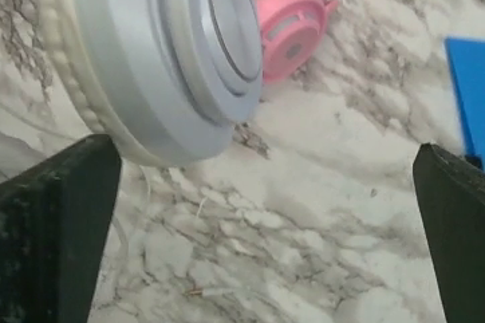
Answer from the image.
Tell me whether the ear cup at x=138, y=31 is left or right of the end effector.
Left.

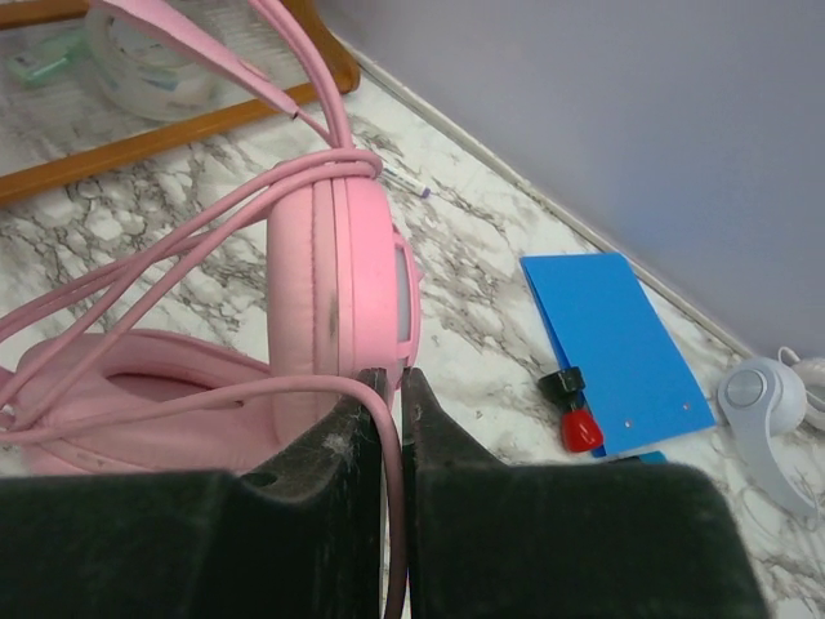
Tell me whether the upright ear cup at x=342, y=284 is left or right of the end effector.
Left.

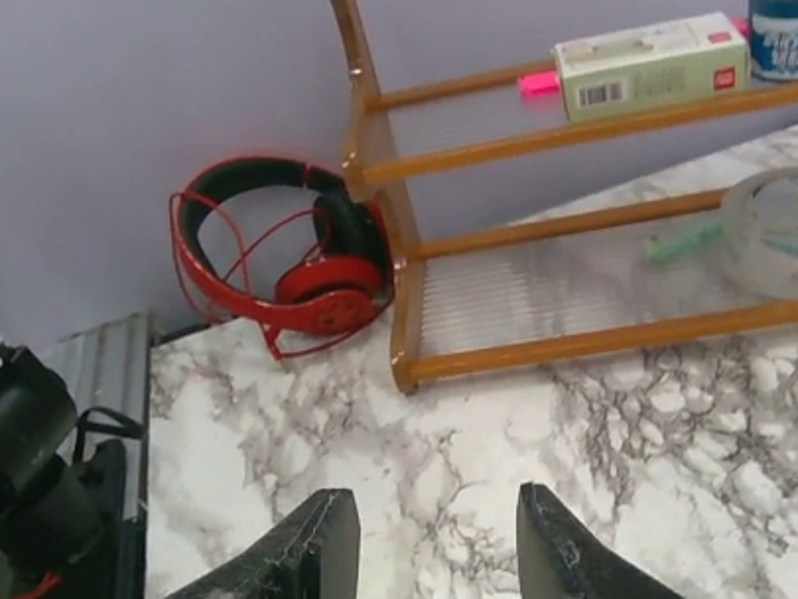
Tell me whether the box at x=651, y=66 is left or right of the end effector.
Right.

